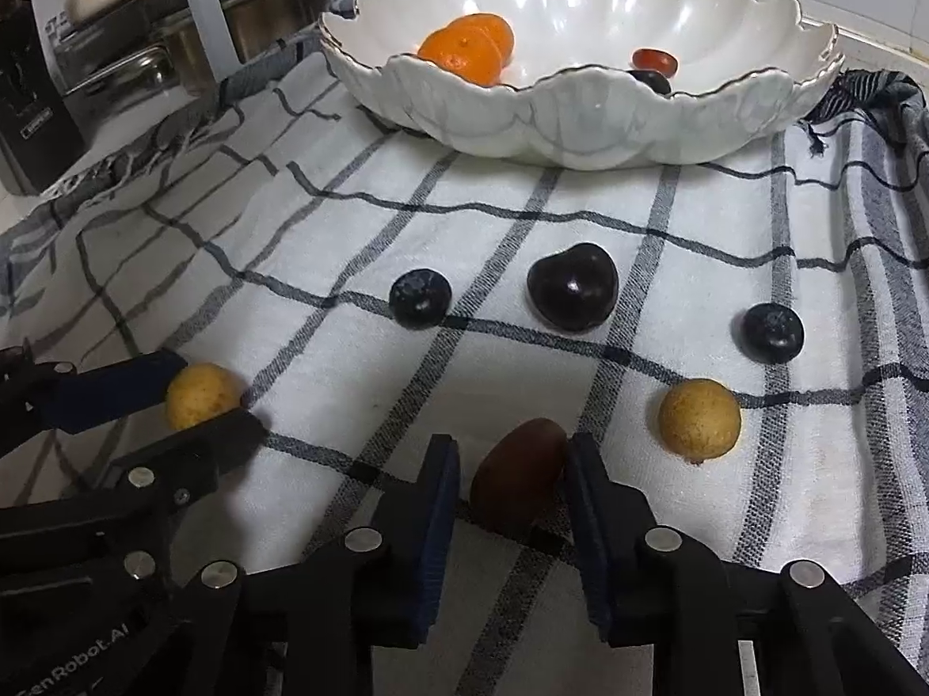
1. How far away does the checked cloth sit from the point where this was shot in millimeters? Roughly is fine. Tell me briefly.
About 204 mm from the camera.
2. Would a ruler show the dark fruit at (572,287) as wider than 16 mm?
yes
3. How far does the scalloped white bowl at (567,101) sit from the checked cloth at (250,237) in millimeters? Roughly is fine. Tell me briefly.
Around 156 mm.
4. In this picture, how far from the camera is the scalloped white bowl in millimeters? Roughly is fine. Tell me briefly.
About 144 mm from the camera.
